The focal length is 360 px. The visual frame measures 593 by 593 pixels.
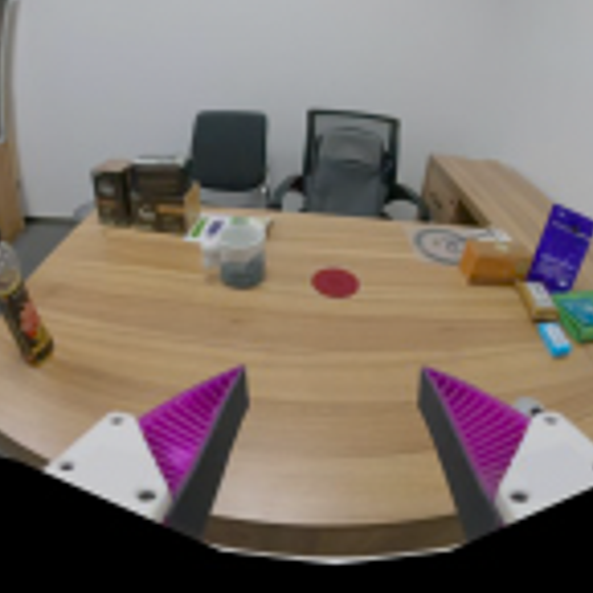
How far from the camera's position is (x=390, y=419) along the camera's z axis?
457 millimetres

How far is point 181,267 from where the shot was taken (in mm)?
701

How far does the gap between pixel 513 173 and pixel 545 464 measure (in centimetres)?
176.1

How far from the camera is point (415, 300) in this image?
65.8 centimetres

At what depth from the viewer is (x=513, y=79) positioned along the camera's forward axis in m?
1.34

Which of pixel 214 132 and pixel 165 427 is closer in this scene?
pixel 165 427

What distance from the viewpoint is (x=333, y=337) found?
0.58 meters

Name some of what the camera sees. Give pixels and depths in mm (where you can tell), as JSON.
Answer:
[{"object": "glass jar", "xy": [239, 251]}, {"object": "wooden table", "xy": [288, 398], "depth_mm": 481}, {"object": "red disc", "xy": [337, 288], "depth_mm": 679}]

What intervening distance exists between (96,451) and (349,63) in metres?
1.94

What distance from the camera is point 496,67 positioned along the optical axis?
1.46 meters

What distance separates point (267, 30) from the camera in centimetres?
144.5

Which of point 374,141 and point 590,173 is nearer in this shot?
point 590,173

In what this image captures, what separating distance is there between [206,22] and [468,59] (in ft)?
4.75

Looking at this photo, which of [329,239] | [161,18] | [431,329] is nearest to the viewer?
[431,329]

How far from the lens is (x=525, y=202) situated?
1114mm

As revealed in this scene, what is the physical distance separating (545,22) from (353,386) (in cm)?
174.3

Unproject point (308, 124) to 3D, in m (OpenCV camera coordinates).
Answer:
(0.042, -0.754, 1.452)

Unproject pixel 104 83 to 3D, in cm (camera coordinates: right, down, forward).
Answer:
(-119.4, -117.5, 160.1)
